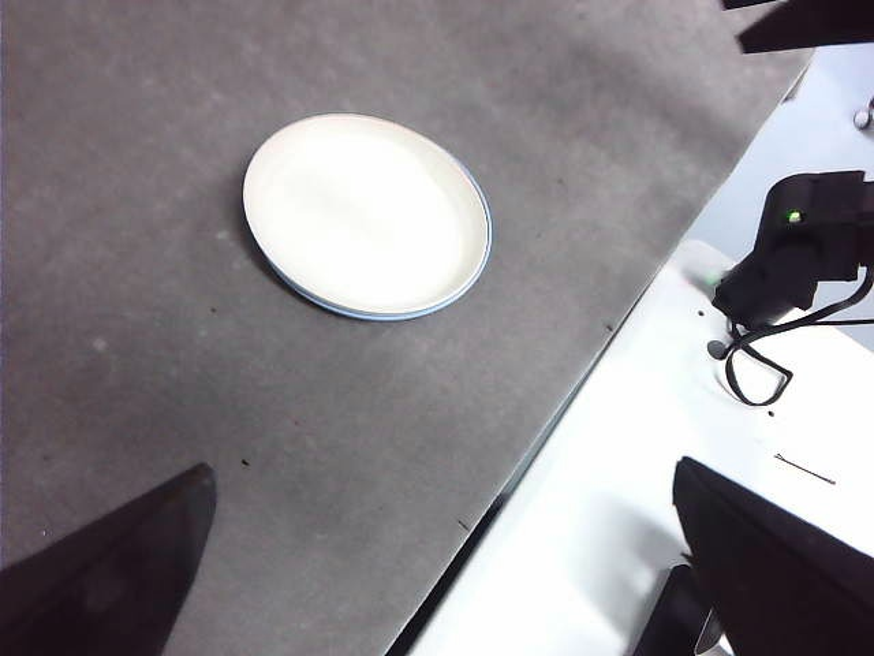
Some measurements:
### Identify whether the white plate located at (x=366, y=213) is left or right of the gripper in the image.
Going by the photo, left.

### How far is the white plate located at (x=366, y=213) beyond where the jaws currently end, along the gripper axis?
About 436 millimetres along the axis.

